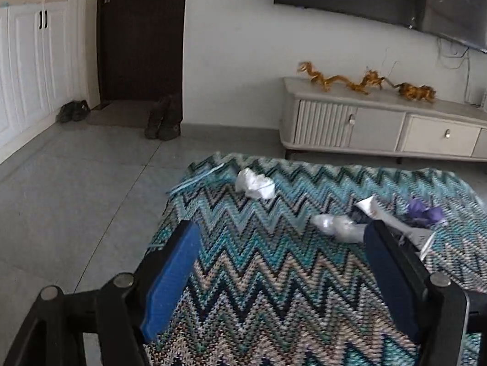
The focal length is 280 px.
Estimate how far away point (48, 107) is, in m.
1.55
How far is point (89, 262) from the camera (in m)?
0.76
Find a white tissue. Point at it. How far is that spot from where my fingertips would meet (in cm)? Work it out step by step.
Where the fingertips would meet: at (281, 222), depth ≈ 13.1 cm
White tissue: at (256, 186), depth ≈ 43.2 cm
Ahead = object depth - fingertip depth = 43.2 - 13.1 = 30.1 cm
Right of the fingertips ≈ -3.9 cm
Down from the fingertips ≈ 2.3 cm
Straight-line distance = √(ahead² + right² + down²) = √(30.1² + (-3.9)² + 2.3²) = 30.4 cm
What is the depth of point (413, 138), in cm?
147.0
